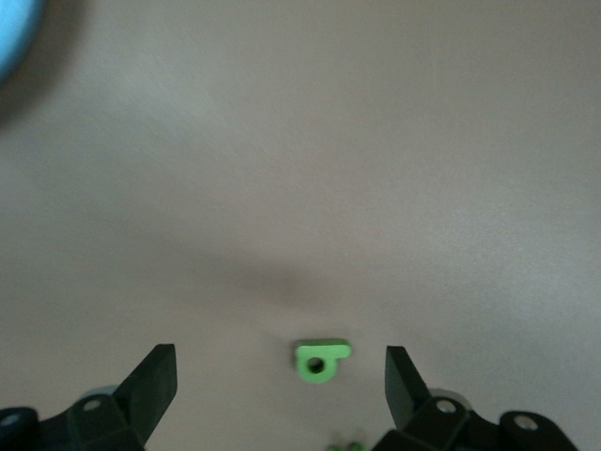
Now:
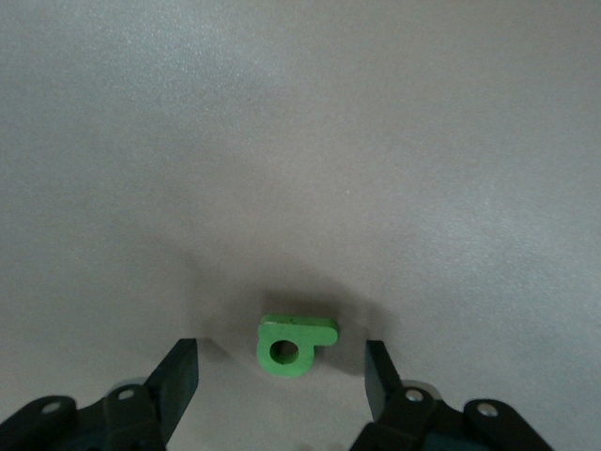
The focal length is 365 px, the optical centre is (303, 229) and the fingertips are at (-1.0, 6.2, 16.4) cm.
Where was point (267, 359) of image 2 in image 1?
[305, 371]
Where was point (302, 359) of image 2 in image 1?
[329, 368]
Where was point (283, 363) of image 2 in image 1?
[316, 372]
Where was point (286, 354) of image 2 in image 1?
[317, 366]
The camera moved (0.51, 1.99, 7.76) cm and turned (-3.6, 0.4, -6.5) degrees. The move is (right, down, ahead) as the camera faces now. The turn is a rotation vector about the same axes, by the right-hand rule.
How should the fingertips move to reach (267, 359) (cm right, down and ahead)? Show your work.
In image 1: (305, 371)
Lens distortion: small
With the camera's turn undone = (305, 371) rotated by (3.6, -0.4, 6.5) degrees = (288, 344)
Shift in x = 288 - 267 = 21 px
Pixels from centre = 288 - 303 = -15 px
Depth = (focal length · move right - pixels from centre · move ahead) / shift = (365 · 0.51 - (-15) · 7.76) / 21 = (186.15 - (-116.4)) / 21 = 302.55 / 21 = 14.4 cm
Right of the camera = (x - centre x) · depth / focal length = (267 - 303) · 14.4 / 365 = -1.4 cm
Down from the camera = (y - centre y) · depth / focal length = (359 - 229) · 14.4 / 365 = 5.1 cm
From the fingertips = (right, down, depth) - fingertips = (-1.4, 5.1, 14.4) - (-1.0, 6.2, 16.4) = (-0.4, -1.1, -2.0) cm
Between the fingers? maybe
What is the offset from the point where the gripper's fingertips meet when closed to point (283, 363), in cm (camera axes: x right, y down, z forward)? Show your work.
In image 1: (316, 372)
Lens distortion: small, but there's too little parallax to triangulate reliably
Estimated depth ≈ 14.7 cm
Right of the camera = (x - centre x) · depth / focal length = (283 - 303) · 14.7 / 365 = -0.8 cm
Down from the camera = (y - centre y) · depth / focal length = (363 - 229) · 14.7 / 365 = 5.4 cm
From the fingertips = (right, down, depth) - fingertips = (-0.8, 5.4, 14.7) - (-1.0, 6.2, 16.4) = (0.2, -0.8, -1.7) cm
Between the fingers? yes
